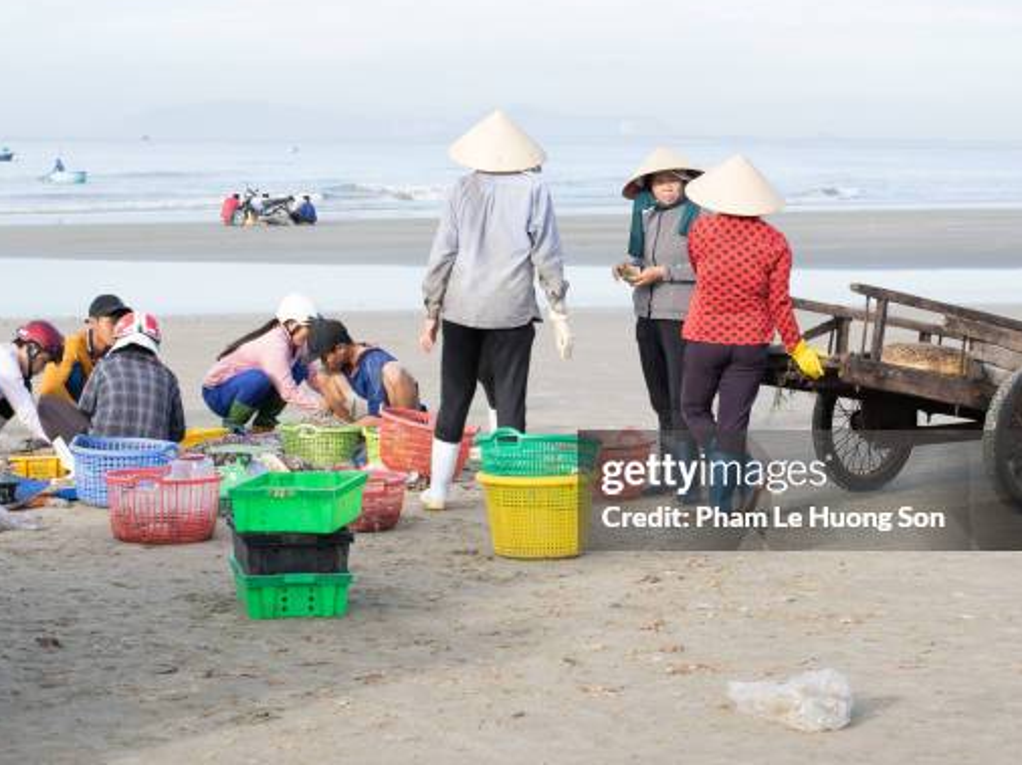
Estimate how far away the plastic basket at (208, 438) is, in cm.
1157.0
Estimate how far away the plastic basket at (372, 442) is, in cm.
1096.1
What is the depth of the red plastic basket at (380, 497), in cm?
946.9
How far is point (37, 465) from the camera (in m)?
10.984
